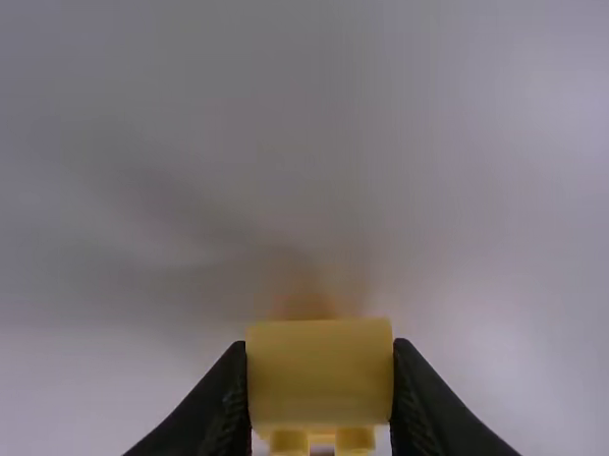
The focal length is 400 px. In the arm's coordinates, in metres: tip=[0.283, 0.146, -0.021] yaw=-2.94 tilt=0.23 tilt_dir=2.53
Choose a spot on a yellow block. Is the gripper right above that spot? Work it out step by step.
Yellow block: pixel (320, 374)
Going straight down, the gripper lands at: (322, 362)
Offset right in the picture ≈ -0.002 m
Offset up in the picture ≈ 0.007 m, ignoring height (the point only appears below the landing spot because of the viewpoint)
Picture right, in the arm's axes = (cos(yaw), sin(yaw)) = (cos(-2.94), sin(-2.94)) = (-0.980, -0.200)
Picture up, in the arm's axes = (-sin(yaw), cos(yaw)) = (0.200, -0.980)
Move = offset right × picture right + offset up × picture up = -0.002 × (-0.980, -0.200) + 0.007 × (0.200, -0.980) = (0.003, -0.006) m
New position = tip + move = (0.283, 0.146) + (0.003, -0.006) = (0.286, 0.140) m
Length of the move = √(0.003² + (-0.006)²) = 0.007 m
Lined up (within 0.02 m)? 0.007 < 0.02, so yes
